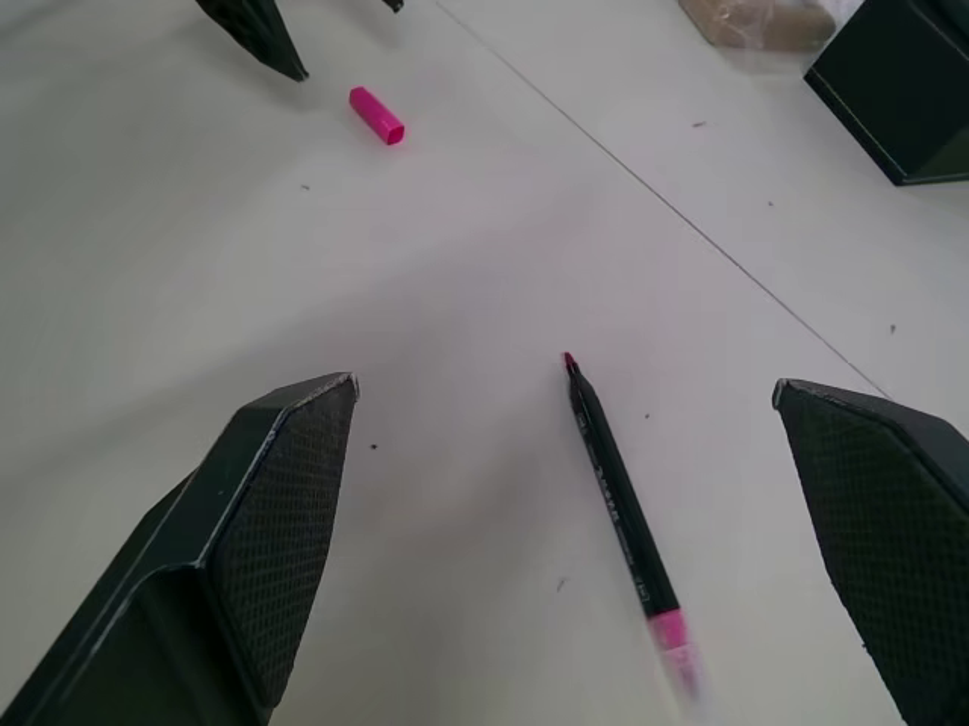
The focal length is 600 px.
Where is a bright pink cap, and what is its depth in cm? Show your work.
Location: (385, 124)
Edge pixels: (351, 90), (400, 139)
Span in the image = √((400 - 351)² + (139 - 90)²) = 69 px
Physical span ≈ 3.3 cm
Depth = focal length × physical span / span in the image = 600 × 3.3 / 69 = 28.7 cm
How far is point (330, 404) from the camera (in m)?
0.091
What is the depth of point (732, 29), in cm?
44.3
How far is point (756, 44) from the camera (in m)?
0.469
